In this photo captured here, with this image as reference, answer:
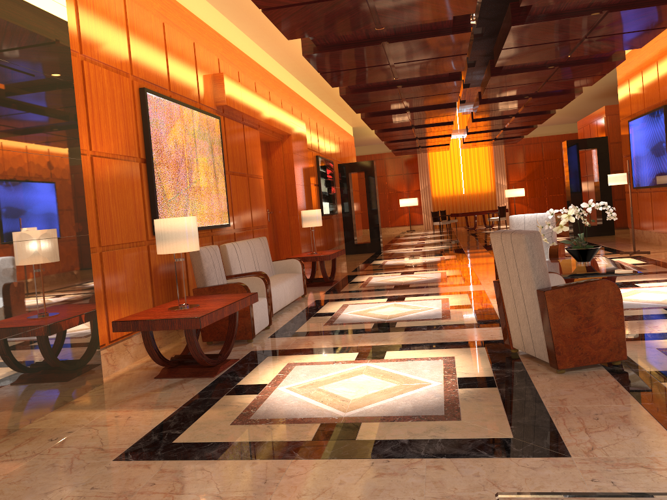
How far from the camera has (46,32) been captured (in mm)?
4257

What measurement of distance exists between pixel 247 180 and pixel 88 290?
436cm

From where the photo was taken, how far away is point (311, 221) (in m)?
9.42

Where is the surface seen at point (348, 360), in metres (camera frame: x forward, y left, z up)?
(4.66, -0.12, -1.08)

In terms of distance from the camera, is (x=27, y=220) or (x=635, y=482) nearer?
(x=635, y=482)

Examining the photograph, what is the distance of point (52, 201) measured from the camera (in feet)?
13.7

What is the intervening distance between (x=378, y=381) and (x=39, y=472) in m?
2.12

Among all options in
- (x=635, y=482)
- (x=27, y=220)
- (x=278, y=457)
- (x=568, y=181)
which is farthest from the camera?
(x=568, y=181)

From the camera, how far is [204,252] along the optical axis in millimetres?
5811

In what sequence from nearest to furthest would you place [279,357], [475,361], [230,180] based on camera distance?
[475,361] → [279,357] → [230,180]

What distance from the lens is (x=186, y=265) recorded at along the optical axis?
640 centimetres

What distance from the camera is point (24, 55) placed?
4.00 metres

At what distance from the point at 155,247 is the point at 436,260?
747 centimetres

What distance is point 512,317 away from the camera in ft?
14.1

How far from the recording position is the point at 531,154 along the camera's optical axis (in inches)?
1017

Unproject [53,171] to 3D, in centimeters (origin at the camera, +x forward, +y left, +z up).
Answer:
(421, 204, 40)

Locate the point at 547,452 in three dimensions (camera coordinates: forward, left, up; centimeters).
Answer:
(269, -100, -105)

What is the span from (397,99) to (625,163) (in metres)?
5.51

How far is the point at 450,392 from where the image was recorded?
365cm

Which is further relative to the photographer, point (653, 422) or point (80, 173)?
point (80, 173)

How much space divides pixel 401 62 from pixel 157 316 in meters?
5.53

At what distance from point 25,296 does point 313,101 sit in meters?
11.2

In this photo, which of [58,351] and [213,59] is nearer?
[58,351]
